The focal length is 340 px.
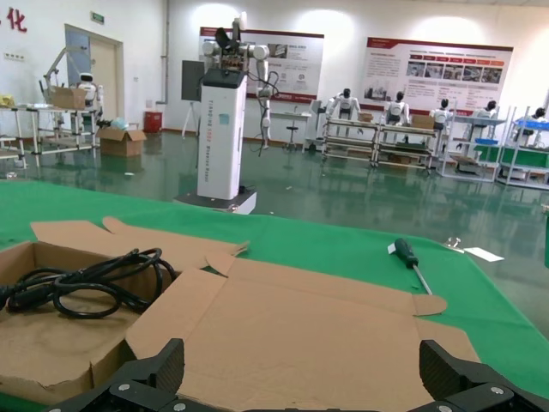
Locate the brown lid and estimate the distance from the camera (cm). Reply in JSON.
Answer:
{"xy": [300, 318], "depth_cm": 40.9}

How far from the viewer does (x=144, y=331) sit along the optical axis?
1.036 feet

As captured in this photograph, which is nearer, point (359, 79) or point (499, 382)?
point (499, 382)

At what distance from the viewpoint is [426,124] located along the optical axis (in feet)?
18.27

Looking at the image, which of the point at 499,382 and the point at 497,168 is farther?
the point at 497,168

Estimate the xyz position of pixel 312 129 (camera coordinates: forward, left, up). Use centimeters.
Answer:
(635.9, -68.5, 149.1)

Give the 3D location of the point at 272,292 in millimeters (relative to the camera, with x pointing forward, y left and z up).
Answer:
(467, 6, -117)

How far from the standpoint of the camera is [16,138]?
13.479 feet

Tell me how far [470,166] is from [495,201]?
1.36 m

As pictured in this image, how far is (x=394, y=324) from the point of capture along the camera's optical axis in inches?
16.70

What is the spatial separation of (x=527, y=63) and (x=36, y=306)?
7.38 meters

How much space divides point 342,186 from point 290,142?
235.4 cm

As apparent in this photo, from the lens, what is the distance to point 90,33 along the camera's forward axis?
536.4cm

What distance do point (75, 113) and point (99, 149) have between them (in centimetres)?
58.9

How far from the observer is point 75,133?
4866mm

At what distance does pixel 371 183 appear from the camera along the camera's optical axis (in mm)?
4737

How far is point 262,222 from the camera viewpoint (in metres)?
0.80

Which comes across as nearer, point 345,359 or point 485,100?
point 345,359
